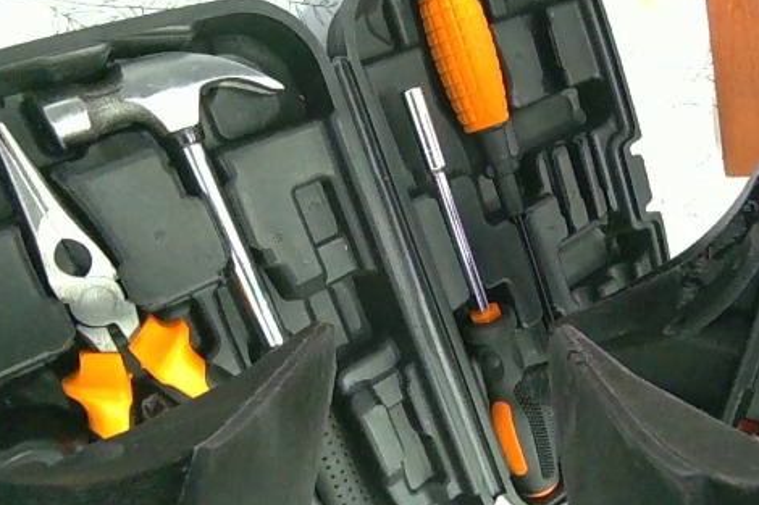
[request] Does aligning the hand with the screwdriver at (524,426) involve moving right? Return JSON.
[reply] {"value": true}
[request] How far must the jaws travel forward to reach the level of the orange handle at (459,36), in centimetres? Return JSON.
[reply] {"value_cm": 15.6}
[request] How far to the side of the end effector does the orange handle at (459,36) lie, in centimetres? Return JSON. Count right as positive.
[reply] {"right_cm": 0.6}
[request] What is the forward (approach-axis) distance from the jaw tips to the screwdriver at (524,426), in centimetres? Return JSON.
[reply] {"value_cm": 4.5}
